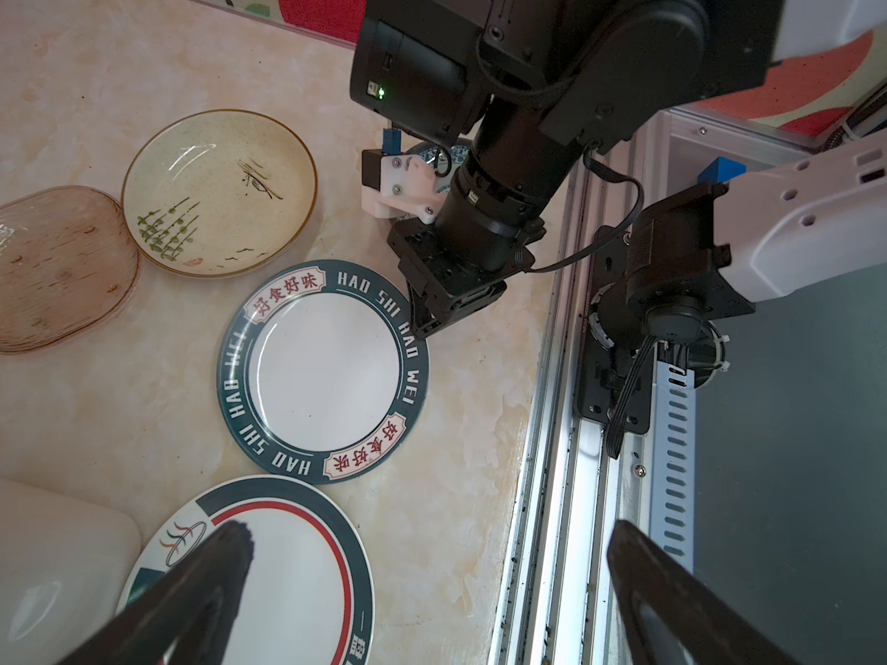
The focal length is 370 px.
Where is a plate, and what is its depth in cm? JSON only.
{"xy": [322, 361], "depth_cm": 34.5}
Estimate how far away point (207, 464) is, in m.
0.312
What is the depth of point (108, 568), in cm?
28.2
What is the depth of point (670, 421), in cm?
35.2
